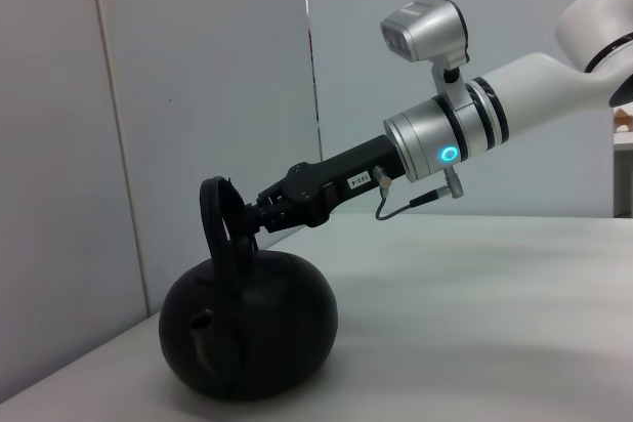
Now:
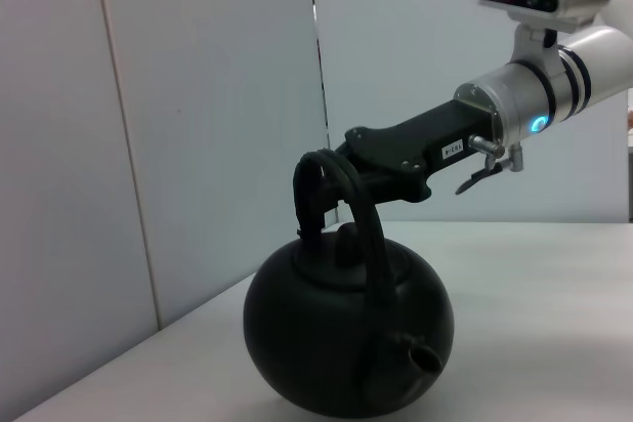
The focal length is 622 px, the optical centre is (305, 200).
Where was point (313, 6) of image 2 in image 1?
[306, 0]
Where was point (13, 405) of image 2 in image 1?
[3, 390]
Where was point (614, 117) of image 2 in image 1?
[599, 114]
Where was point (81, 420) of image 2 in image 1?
[70, 405]
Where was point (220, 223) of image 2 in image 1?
hidden
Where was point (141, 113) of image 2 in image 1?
[133, 104]
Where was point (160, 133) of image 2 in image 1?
[151, 124]
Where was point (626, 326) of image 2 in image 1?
[605, 318]
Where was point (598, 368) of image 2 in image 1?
[576, 357]
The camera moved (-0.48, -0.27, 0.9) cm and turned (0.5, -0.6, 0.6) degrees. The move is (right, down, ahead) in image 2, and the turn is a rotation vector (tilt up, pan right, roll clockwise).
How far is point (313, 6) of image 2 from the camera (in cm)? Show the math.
Same point in image 1: (306, 0)
Lens distortion: small
Without the rotation = (306, 0) rotated by (-0.5, 0.6, -0.6) degrees = (310, 6)
Disparity in x = 310 − 313 = -3 px, too small to triangulate
Depth ≈ 88.2 cm
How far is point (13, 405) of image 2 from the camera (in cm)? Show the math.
Same point in image 1: (3, 390)
Lens distortion: small
Without the rotation = (3, 390) rotated by (-0.5, 0.6, -0.6) degrees = (12, 398)
Disparity in y = 398 − 405 = -7 px, too small to triangulate
Depth ≈ 48.3 cm
